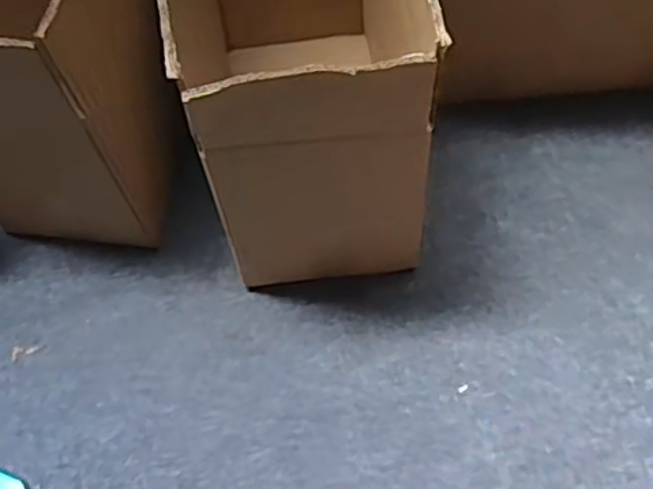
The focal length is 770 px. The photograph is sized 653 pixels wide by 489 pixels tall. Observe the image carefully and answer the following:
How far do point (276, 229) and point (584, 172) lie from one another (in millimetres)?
359

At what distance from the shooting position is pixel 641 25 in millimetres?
807

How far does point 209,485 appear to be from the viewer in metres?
0.729

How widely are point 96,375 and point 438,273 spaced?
369 mm

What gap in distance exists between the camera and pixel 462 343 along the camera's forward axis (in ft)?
2.551

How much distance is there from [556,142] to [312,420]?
420mm

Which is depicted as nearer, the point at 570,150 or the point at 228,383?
the point at 228,383

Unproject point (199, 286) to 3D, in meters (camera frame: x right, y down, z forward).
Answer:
(-0.136, 0.044, 0.828)

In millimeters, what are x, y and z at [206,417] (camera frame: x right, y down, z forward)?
(-118, 168, 763)

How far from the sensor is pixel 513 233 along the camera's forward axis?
83.0cm

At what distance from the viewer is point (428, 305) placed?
803 millimetres

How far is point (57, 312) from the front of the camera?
835 mm

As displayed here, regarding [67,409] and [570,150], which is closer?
[67,409]

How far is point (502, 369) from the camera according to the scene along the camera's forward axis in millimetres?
760

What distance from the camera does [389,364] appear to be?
30.57 inches

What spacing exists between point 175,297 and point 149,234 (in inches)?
3.00

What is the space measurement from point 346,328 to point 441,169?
220 mm

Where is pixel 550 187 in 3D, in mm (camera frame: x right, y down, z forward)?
(249, -65, 852)

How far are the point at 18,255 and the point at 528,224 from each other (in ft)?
1.875

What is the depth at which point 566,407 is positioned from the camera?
2.436ft
